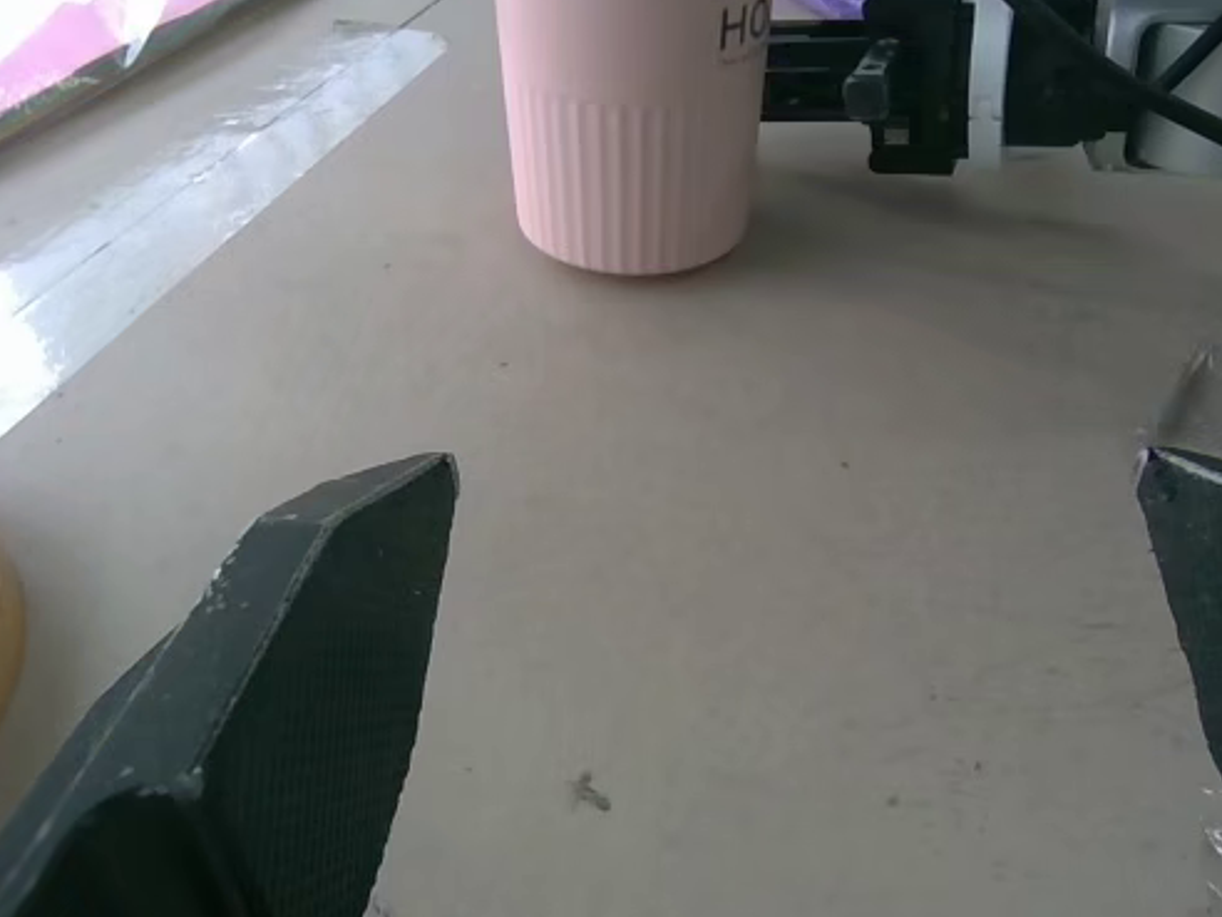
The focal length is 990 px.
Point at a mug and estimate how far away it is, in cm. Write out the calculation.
Position in the image: (629, 75)
Endpoints: (500, 65), (760, 89)
Size in the image = √((760 − 500)² + (89 − 65)²) = 261 px
Actual size ≈ 7.5 cm
Depth = focal length × actual size / size in the image = 990 × 7.5 / 261 = 28.4 cm
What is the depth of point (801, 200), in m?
0.345
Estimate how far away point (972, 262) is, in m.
0.323
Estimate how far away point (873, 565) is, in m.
0.226
